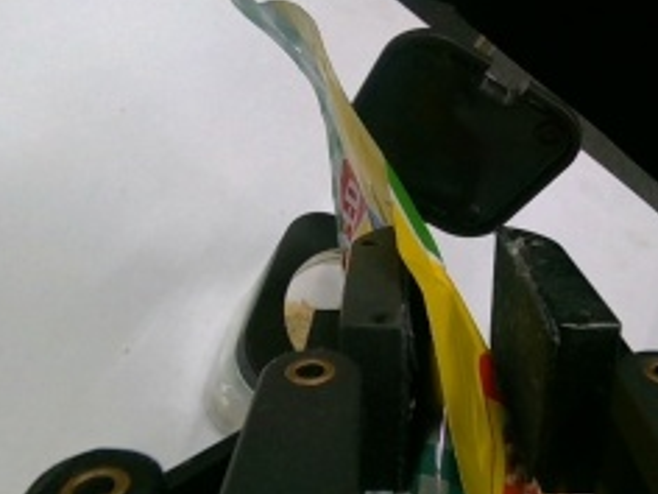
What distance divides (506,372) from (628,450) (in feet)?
0.087

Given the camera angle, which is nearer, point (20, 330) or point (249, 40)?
point (20, 330)

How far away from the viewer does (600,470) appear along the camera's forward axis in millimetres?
76

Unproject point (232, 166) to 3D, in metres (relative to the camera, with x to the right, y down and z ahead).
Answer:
(-0.050, -0.043, 0.330)

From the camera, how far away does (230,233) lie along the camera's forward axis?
0.312 m

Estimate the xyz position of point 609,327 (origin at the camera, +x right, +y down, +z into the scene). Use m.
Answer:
(0.036, 0.010, 0.073)

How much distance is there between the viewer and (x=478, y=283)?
0.353m

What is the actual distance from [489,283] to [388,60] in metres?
0.199

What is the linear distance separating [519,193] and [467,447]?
0.148m

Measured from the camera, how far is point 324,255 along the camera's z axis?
0.747 ft

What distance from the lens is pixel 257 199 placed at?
0.326 metres

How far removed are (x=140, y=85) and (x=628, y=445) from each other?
12.44 inches

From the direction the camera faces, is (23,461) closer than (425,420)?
No

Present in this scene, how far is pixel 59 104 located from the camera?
0.311m

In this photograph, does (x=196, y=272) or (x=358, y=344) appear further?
(x=196, y=272)

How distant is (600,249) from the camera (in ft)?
1.316

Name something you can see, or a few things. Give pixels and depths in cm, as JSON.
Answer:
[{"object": "bag", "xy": [469, 397], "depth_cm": 8.9}, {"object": "lid", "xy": [464, 132], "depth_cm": 20.3}]

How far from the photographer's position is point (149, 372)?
0.268m
